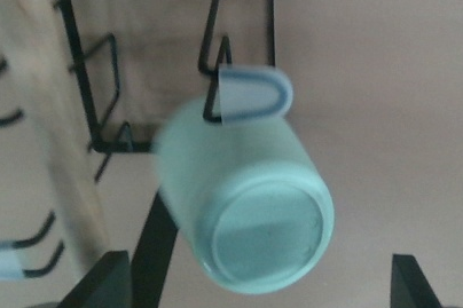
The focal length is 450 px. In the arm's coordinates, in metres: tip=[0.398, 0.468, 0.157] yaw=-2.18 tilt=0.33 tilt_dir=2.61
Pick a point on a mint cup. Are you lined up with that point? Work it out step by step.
Mint cup: pixel (246, 210)
Spot straight below the gripper: (266, 197)
Gap right in the picture ≈ -0.010 m
Gap up in the picture ≈ -0.005 m
Picture right, in the arm's axes = (cos(yaw), sin(yaw)) = (cos(-2.18), sin(-2.18)) = (-0.572, -0.820)
Picture up, in the arm's axes = (-sin(yaw), cos(yaw)) = (0.820, -0.572)
Move = gap right × picture right + gap up × picture up = -0.010 × (-0.572, -0.820) + (-0.005) × (0.820, -0.572) = (0.002, 0.011) m
New position = tip + move = (0.398, 0.468) + (0.002, 0.011) = (0.400, 0.479) m
Length of the move = √(0.002² + 0.011²) = 0.011 m
Lined up (within 0.02 m)? 0.011 < 0.02, so yes
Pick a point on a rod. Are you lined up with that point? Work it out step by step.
Rod: pixel (29, 79)
Spot straight below the gripper: (266, 197)
Gap right in the picture ≈ -0.058 m
Gap up in the picture ≈ 0.080 m
Picture right, in the arm's axes = (cos(yaw), sin(yaw)) = (cos(-2.18), sin(-2.18)) = (-0.572, -0.820)
Picture up, in the arm's axes = (-sin(yaw), cos(yaw)) = (0.820, -0.572)
Move = gap right × picture right + gap up × picture up = -0.058 × (-0.572, -0.820) + 0.080 × (0.820, -0.572) = (0.099, 0.002) m
New position = tip + move = (0.398, 0.468) + (0.099, 0.002) = (0.497, 0.470) m
Length of the move = √(0.099² + 0.002²) = 0.099 m
Lined up (within 0.02 m)? 0.099 ≥ 0.02, so no
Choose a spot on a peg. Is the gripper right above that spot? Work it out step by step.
Peg: pixel (251, 93)
Spot straight below the gripper: (266, 197)
Gap right in the picture ≈ -0.002 m
Gap up in the picture ≈ 0.063 m
Picture right, in the arm's axes = (cos(yaw), sin(yaw)) = (cos(-2.18), sin(-2.18)) = (-0.572, -0.820)
Picture up, in the arm's axes = (-sin(yaw), cos(yaw)) = (0.820, -0.572)
Move = gap right × picture right + gap up × picture up = -0.002 × (-0.572, -0.820) + 0.063 × (0.820, -0.572) = (0.053, -0.034) m
New position = tip + move = (0.398, 0.468) + (0.053, -0.034) = (0.451, 0.434) m
Length of the move = √(0.053² + (-0.034)²) = 0.063 m
Lined up (within 0.02 m)? 0.063 ≥ 0.02, so no
